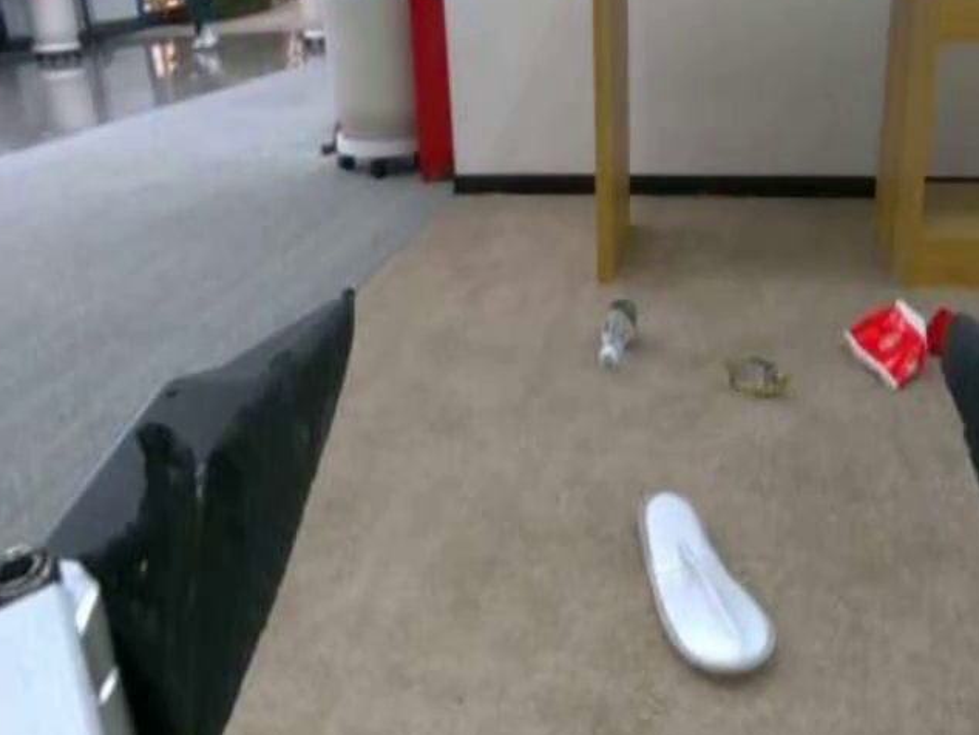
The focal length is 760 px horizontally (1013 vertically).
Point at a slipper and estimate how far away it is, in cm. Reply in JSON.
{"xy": [714, 619], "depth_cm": 77.4}
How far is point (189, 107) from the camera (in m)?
3.858
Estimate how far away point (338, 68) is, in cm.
241.3
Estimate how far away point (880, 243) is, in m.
1.745
